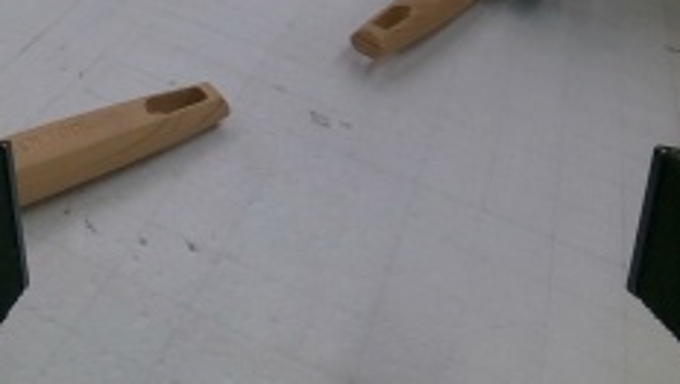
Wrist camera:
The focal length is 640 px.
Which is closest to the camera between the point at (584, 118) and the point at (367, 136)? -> Between the point at (584, 118) and the point at (367, 136), the one that comes first in depth is the point at (367, 136).
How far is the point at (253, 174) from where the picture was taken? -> The depth of the point at (253, 174) is 21.1 centimetres.
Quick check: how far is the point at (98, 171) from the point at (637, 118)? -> Going straight from the point at (98, 171) to the point at (637, 118) covers 22.3 centimetres.
